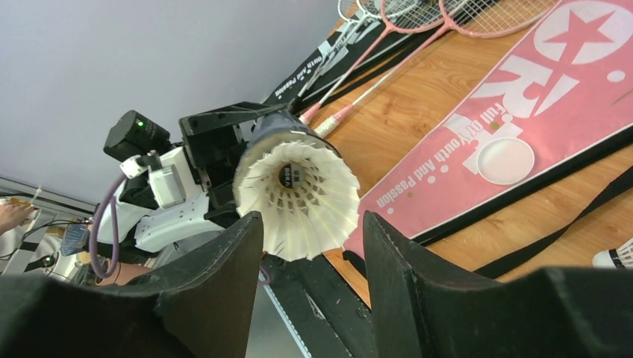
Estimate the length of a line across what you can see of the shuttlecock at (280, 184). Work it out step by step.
Actual size ≈ 7.1 cm
Edge pixels: (243, 156), (348, 236)
Size in the image = √((348 − 243)² + (236 − 156)²) = 132 px
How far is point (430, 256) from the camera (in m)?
0.088
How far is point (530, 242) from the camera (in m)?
0.378
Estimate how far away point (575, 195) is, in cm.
36.8
